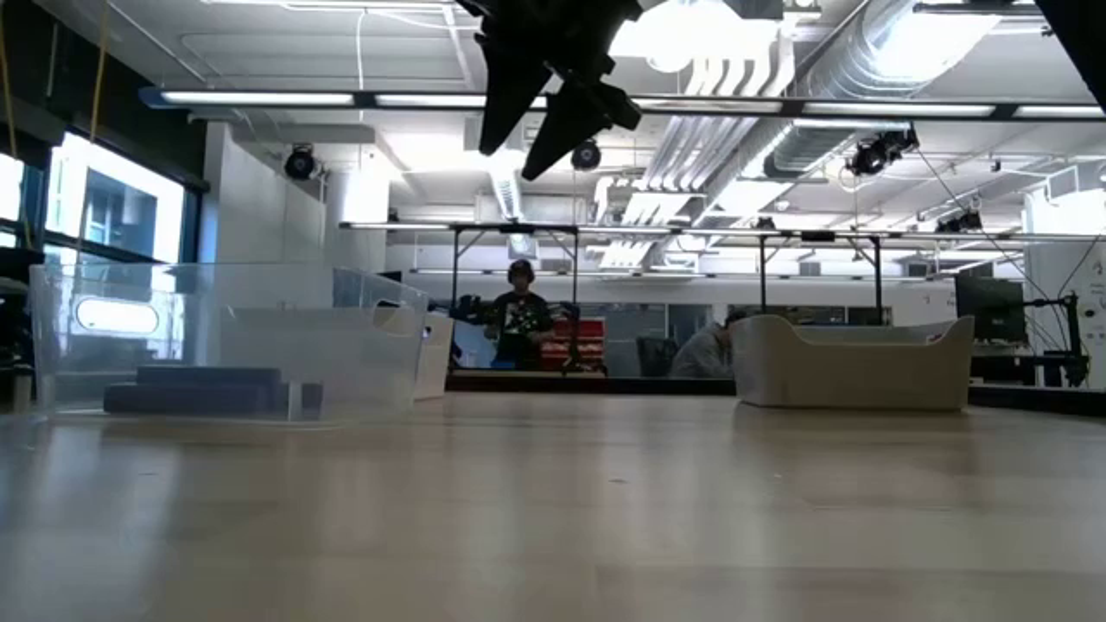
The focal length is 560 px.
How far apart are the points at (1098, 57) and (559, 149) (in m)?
0.38
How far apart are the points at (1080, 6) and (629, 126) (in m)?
0.31
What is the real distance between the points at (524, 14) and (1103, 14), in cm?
38.2
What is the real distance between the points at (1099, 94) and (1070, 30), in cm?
4.9
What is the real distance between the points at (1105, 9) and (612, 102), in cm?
33.0
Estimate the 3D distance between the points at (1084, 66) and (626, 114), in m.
0.32
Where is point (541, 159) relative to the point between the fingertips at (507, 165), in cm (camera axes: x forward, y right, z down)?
1.3, 2.6, -0.7
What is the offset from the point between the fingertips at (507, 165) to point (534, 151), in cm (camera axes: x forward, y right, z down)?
1.9, 2.1, -1.6
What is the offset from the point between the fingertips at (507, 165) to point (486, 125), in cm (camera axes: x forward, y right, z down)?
-2.8, -1.3, -2.1
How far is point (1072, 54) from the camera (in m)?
0.40
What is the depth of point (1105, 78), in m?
0.39
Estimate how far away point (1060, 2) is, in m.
0.39
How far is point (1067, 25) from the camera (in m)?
0.39
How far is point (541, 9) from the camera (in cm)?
34.4
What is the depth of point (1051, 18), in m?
0.40
